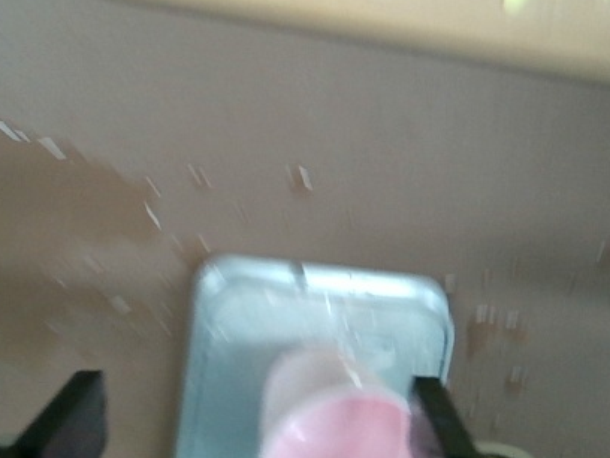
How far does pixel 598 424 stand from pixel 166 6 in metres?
0.37

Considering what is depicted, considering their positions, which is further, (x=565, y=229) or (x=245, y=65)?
(x=565, y=229)

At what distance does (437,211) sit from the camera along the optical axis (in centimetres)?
34.9

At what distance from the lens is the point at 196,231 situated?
0.33 meters

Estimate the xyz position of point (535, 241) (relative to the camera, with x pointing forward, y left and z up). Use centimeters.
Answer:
(36.1, -14.3, -0.7)

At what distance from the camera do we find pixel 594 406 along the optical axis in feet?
1.26

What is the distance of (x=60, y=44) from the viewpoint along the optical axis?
305mm

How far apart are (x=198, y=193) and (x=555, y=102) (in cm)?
22.0

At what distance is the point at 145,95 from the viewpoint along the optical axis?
0.32 metres

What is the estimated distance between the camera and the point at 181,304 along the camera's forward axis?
339mm

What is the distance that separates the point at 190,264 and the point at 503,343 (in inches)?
7.86

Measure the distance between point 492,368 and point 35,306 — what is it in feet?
0.91

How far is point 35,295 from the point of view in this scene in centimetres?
32.7

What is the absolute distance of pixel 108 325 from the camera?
1.100ft

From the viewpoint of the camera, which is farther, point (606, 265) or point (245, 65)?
point (606, 265)

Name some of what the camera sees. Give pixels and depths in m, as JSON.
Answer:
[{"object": "grey scale", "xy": [259, 330], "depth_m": 0.306}]

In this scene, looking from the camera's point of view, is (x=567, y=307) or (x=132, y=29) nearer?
(x=132, y=29)

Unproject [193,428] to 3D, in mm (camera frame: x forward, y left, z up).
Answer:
(313, 59, -106)
